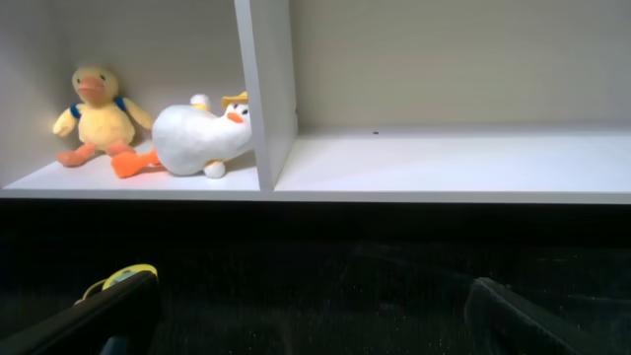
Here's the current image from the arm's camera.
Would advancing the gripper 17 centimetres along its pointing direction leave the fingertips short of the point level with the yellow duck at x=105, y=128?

Yes.

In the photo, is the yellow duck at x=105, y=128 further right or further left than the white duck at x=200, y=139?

Left.

